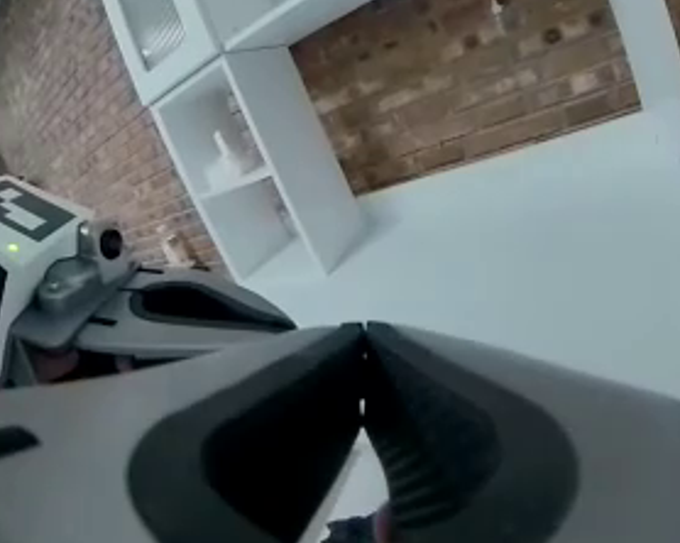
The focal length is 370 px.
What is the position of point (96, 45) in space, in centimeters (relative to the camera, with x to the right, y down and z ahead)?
(-109.9, -89.5, 123.6)

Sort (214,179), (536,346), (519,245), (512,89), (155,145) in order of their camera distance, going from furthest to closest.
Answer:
(155,145) → (214,179) → (512,89) → (519,245) → (536,346)

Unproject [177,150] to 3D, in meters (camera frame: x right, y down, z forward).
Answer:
(-0.415, -0.282, 0.854)

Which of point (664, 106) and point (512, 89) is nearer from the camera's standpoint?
point (664, 106)

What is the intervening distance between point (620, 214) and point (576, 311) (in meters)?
0.22

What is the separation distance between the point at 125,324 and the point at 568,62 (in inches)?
35.41

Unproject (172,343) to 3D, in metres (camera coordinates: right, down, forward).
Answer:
(-0.073, 0.034, 0.163)

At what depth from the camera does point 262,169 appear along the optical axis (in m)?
0.77

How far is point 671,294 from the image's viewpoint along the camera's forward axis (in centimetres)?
34.7

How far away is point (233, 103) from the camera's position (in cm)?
100.8

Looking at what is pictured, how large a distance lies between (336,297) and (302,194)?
0.24 meters

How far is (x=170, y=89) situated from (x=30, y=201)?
0.72 metres

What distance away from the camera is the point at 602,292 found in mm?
415

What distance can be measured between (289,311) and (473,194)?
1.556ft

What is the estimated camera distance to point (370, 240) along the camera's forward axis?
89.5 centimetres

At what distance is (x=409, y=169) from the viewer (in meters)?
0.96

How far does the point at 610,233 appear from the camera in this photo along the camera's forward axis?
48.3cm

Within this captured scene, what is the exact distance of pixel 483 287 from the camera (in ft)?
1.82

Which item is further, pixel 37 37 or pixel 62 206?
pixel 37 37

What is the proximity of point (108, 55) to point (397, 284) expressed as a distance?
150.9cm

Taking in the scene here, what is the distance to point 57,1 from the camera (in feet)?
3.98

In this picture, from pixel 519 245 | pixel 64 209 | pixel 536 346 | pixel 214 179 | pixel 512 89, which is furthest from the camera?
pixel 214 179

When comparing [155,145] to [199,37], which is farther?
[155,145]
